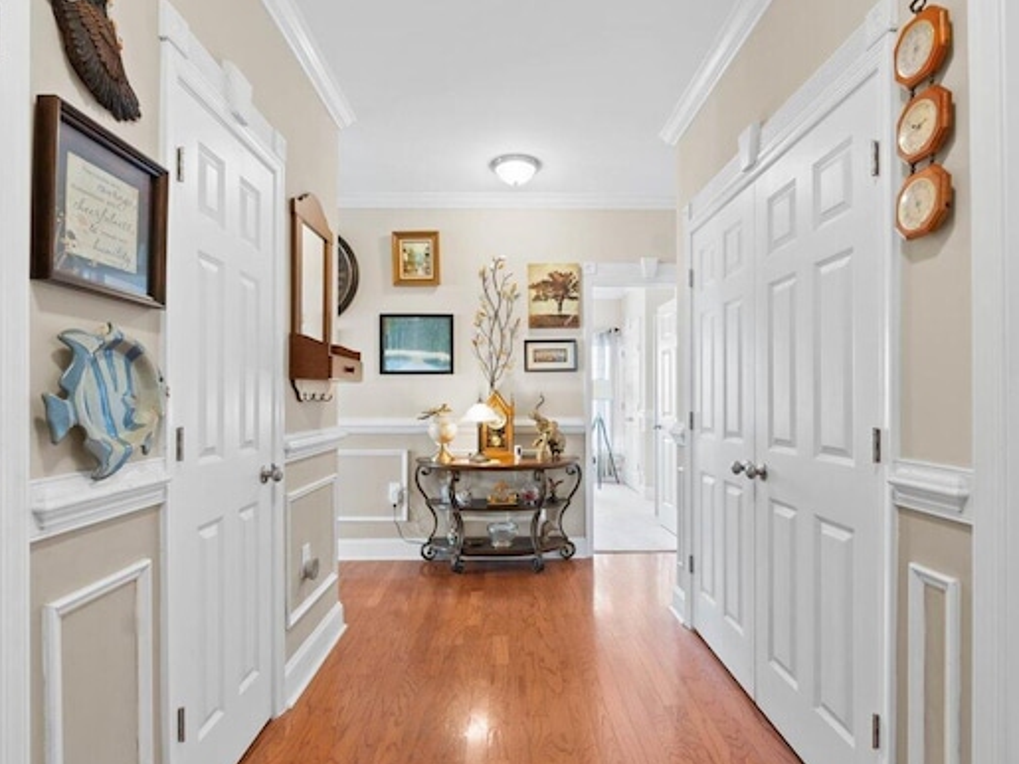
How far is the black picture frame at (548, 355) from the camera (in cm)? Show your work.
Endpoints: (523, 355), (579, 355)
Physical size ≈ 39.5 cm
Apparent size = 579 - 523 = 56 px
Focal length ≈ 620 px
Distance from the camera = focal length * physical size / apparent size = 620 * 39.5 / 56 = 437.3 cm
